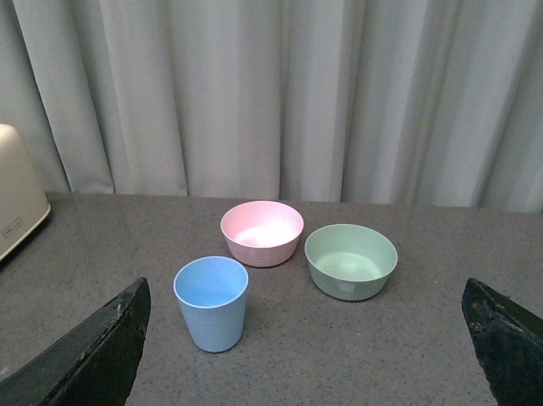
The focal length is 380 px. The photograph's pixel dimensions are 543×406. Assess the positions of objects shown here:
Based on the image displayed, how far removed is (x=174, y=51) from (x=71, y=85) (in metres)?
0.17

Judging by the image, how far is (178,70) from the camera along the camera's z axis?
0.60m

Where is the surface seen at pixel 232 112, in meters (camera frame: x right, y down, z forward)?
(-0.064, -0.147, 0.618)

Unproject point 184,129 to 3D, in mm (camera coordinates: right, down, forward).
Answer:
(-151, -129, 661)

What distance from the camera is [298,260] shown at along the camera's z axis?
55.4cm

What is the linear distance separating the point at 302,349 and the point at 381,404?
0.10 metres

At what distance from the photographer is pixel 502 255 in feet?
1.85

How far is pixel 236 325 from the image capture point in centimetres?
39.9

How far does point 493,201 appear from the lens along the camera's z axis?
2.364 ft

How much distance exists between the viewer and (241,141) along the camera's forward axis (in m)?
0.64

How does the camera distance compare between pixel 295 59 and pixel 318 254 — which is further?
pixel 295 59

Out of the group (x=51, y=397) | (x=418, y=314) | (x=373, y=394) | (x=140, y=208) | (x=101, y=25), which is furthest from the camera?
(x=140, y=208)

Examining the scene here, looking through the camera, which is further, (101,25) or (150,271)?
(101,25)

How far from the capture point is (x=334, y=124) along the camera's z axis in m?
0.62

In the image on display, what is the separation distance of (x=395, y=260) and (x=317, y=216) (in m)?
0.21

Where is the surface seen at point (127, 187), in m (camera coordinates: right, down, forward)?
(-0.276, -0.030, 0.725)

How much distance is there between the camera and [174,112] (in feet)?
2.08

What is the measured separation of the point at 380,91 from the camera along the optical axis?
62.6 centimetres

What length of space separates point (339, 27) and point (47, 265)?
545 mm

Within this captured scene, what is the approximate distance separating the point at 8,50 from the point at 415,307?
0.70 meters

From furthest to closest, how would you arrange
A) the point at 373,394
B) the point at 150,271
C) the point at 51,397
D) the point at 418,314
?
the point at 150,271, the point at 418,314, the point at 373,394, the point at 51,397

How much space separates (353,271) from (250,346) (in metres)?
0.18

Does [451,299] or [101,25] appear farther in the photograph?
[101,25]
